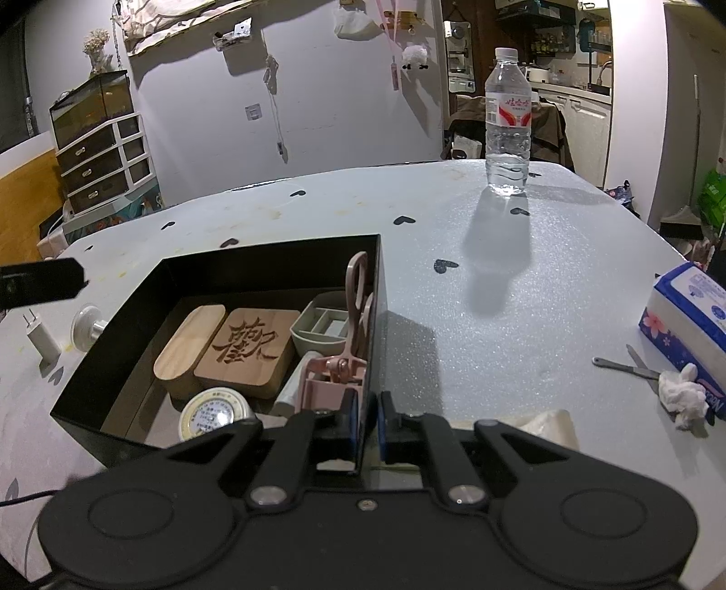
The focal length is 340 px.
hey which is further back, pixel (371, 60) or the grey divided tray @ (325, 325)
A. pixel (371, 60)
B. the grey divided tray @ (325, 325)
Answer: A
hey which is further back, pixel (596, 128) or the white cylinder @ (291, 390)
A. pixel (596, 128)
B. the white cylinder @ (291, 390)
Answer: A
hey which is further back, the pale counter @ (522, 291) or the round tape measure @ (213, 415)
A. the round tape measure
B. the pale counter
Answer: B
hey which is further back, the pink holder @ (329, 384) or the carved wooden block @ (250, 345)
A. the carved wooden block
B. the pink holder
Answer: A
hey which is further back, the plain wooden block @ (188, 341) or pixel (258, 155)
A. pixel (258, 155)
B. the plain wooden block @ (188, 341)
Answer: A
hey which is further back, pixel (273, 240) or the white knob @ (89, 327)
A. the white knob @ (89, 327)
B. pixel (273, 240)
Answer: B
